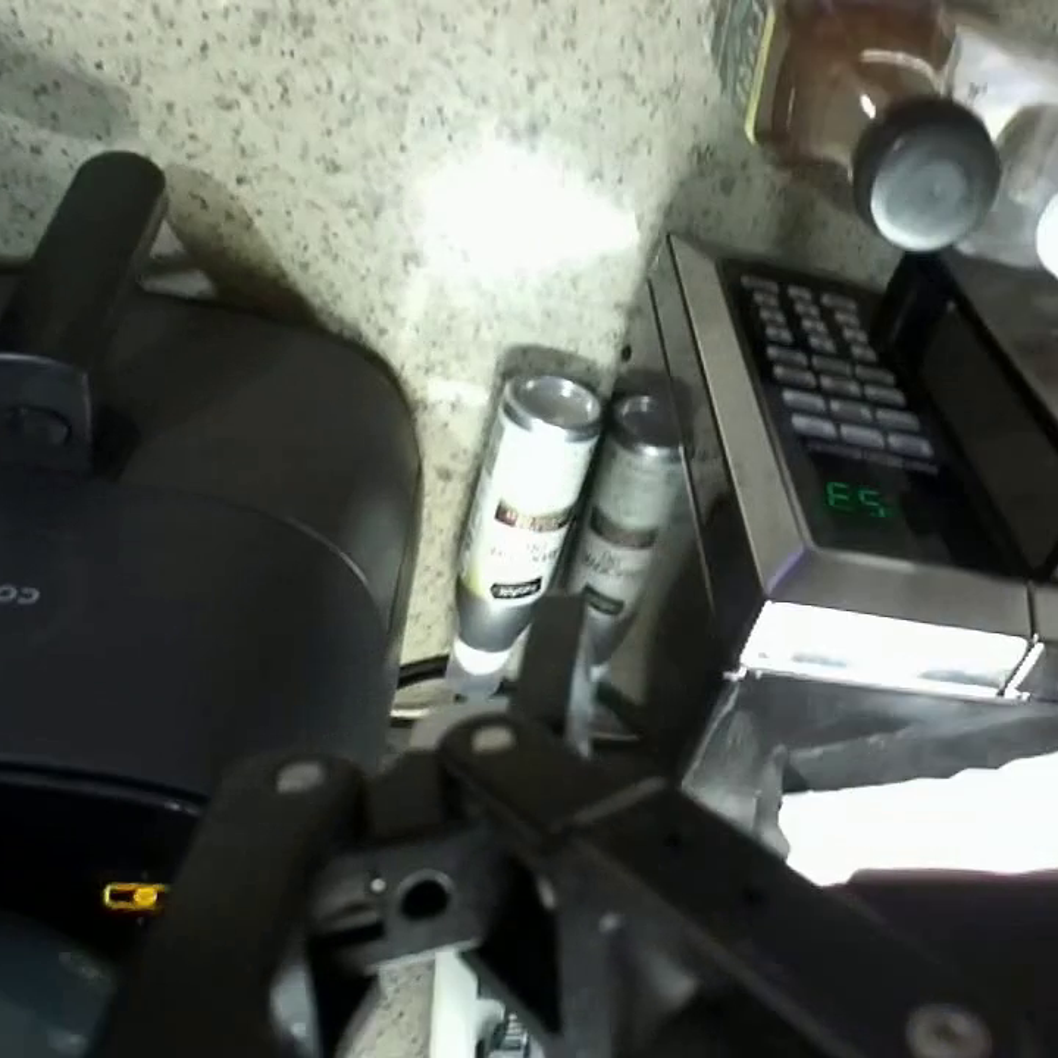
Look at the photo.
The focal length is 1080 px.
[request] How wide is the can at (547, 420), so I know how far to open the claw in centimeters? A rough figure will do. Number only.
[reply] 5
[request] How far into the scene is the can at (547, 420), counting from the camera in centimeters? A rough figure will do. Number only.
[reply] 54
